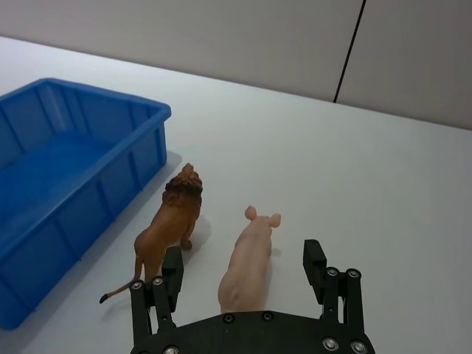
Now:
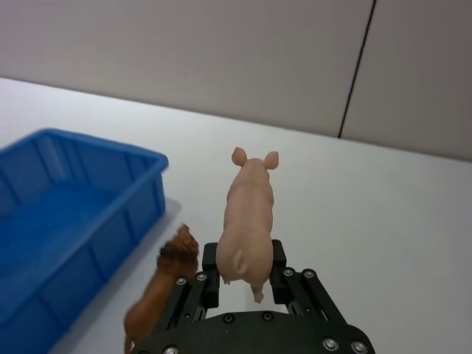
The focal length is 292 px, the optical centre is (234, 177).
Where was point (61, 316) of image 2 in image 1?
[72, 245]
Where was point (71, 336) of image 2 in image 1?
[81, 265]
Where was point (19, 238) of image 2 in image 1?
[25, 182]
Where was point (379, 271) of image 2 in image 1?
[368, 218]
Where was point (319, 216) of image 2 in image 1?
[314, 171]
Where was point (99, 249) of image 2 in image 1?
[107, 186]
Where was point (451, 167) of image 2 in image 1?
[440, 132]
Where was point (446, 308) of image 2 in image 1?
[427, 249]
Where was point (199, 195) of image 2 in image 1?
[199, 149]
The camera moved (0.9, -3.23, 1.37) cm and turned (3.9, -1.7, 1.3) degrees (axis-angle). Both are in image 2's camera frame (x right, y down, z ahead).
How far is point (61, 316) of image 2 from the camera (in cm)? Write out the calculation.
Same point in image 1: (72, 245)
Lens distortion: small
Without the rotation = (72, 245) rotated by (-3.9, 1.7, -1.3) degrees = (82, 269)
Shift in y = 269 - 316 = -47 px
Pixels from centre = 269 - 177 = 92 px
Depth = (focal length · move down - pixels from centre · move ahead) / shift = (292 · (-3.23) - 92 · 1.37) / (-47) = (-943.16 - 126.04) / (-47) = -1069.2 / (-47) = 22.7 cm
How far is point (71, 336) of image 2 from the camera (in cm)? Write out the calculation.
Same point in image 1: (81, 265)
Lens distortion: small
Without the rotation = (81, 265) rotated by (-3.9, 1.7, -1.3) degrees = (91, 289)
Shift in y = 289 - 336 = -47 px
Pixels from centre = 289 - 177 = 112 px
Depth = (focal length · move down - pixels from centre · move ahead) / shift = (292 · (-3.23) - 112 · 1.37) / (-47) = (-943.16 - 153.44) / (-47) = -1096.6 / (-47) = 23.3 cm
